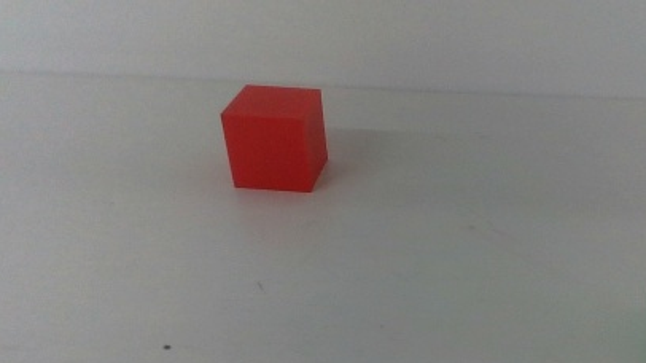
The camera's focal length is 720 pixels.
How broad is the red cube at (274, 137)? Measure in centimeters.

6.7cm

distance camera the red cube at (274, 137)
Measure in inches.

18.0in

